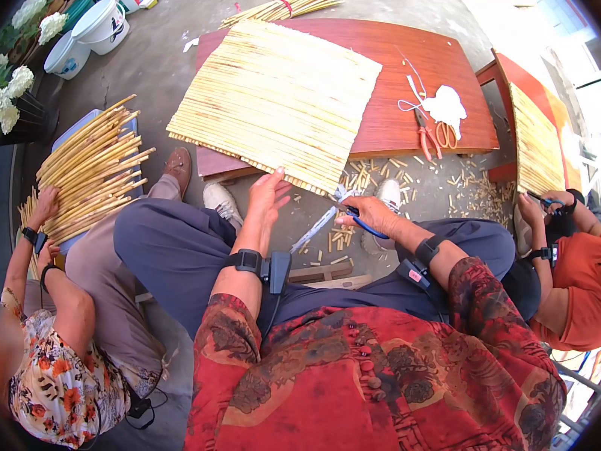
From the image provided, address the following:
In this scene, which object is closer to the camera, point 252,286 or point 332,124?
point 252,286

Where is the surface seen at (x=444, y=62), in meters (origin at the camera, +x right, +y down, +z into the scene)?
(0.465, -0.518, 0.491)

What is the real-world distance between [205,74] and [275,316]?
56.0cm

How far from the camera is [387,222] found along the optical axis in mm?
418

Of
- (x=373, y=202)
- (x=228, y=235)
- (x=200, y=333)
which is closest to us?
(x=200, y=333)

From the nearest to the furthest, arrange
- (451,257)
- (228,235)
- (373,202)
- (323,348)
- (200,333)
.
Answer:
(323,348) < (200,333) < (451,257) < (373,202) < (228,235)

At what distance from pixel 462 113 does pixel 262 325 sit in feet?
2.39

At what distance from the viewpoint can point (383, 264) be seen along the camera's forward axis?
2.329 ft

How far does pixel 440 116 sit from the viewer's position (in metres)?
0.50

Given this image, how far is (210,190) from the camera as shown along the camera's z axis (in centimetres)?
64.3

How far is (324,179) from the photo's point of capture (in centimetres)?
45.6

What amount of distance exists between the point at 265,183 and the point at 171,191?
0.34m

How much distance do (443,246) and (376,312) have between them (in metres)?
0.17

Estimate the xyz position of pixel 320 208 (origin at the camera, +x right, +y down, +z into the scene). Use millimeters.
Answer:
(61, -51, 704)

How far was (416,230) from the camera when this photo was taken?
38.6 centimetres

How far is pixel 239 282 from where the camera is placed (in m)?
0.32

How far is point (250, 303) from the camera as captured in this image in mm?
313

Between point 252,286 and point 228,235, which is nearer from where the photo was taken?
point 252,286

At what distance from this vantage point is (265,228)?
1.298 ft

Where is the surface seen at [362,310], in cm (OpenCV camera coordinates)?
(8.3, 11.4, 28.9)

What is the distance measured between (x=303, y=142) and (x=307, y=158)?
0.116 ft

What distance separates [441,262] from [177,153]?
76.0cm

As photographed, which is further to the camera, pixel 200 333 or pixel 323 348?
pixel 200 333
